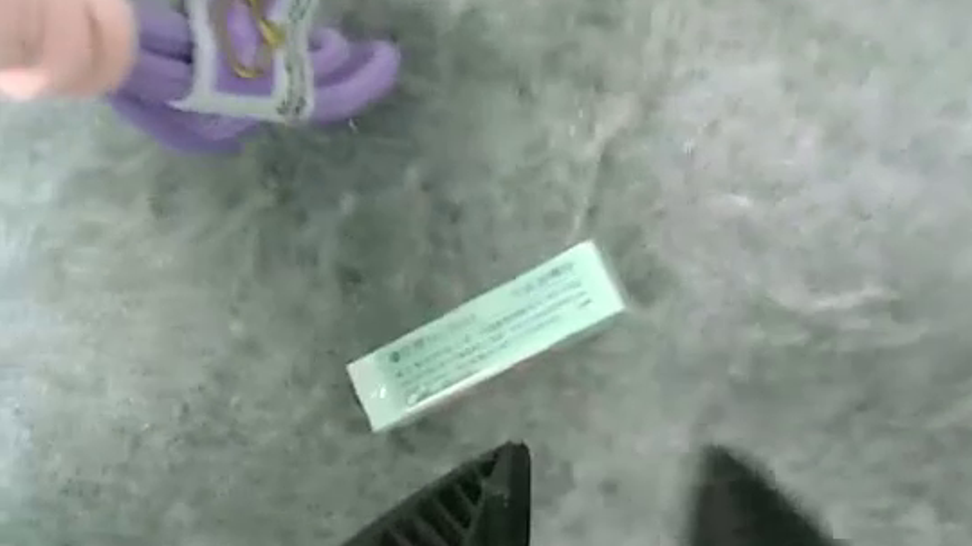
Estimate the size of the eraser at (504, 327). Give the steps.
Real span ≈ 6.4 cm
Edges: (359, 400), (611, 275)
Apparent span = √((611 - 359)² + (400 - 275)²) = 281 px
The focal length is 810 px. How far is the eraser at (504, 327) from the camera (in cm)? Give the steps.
Depth = focal length · real span / apparent span = 810 · 6.4 / 281 = 18.4 cm
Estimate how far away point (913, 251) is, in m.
0.164
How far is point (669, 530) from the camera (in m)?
0.174
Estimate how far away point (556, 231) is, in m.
0.178
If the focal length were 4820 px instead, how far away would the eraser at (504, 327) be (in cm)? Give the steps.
Depth = focal length · real span / apparent span = 4820 · 6.4 / 281 = 109.8 cm
